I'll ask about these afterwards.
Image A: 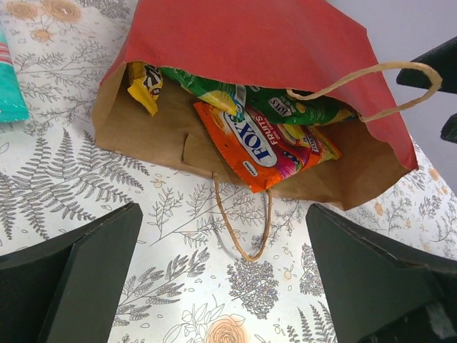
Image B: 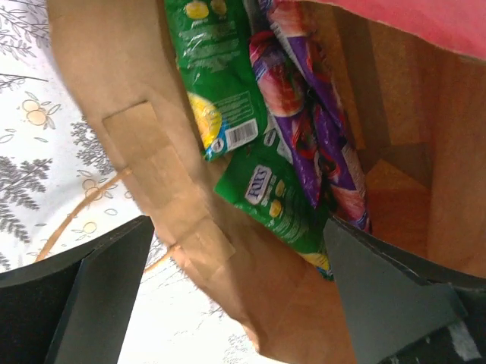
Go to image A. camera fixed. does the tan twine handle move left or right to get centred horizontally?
left

